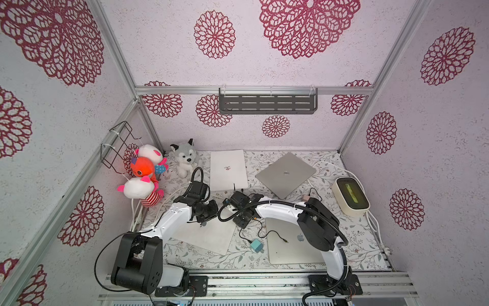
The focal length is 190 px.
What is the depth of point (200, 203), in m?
0.68
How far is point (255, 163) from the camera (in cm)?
118.4
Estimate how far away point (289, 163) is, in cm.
118.6
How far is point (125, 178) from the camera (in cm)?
78.3
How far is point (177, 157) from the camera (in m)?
0.97
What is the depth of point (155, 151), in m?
0.95
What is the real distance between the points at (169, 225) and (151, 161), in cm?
57.8
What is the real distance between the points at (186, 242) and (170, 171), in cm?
45.8
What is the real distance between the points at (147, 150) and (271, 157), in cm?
70.8
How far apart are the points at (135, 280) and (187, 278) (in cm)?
30.1
